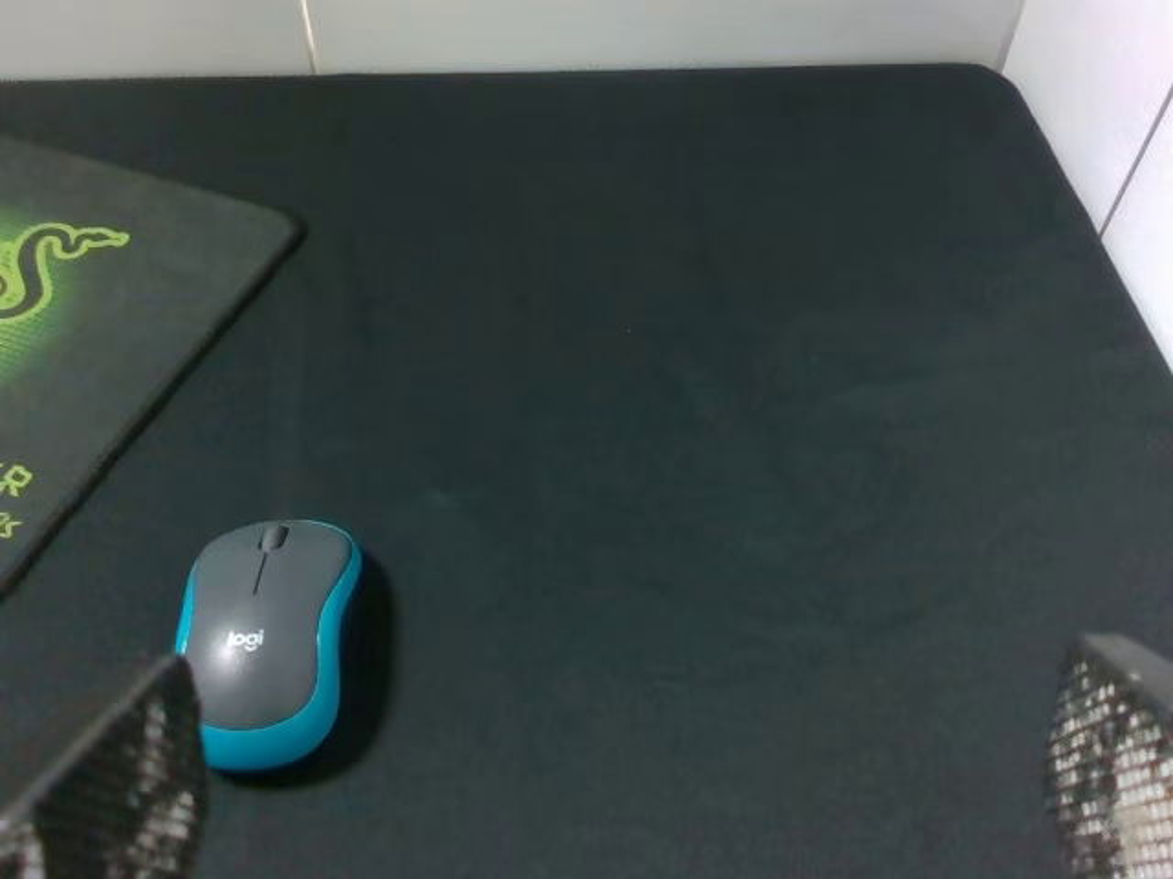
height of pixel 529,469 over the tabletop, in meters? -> 0.000 m
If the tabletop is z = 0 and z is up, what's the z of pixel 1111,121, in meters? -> 0.038 m
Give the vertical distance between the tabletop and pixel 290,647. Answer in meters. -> 0.033 m
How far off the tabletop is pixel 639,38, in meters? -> 0.016 m
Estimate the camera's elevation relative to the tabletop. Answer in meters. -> 0.357 m
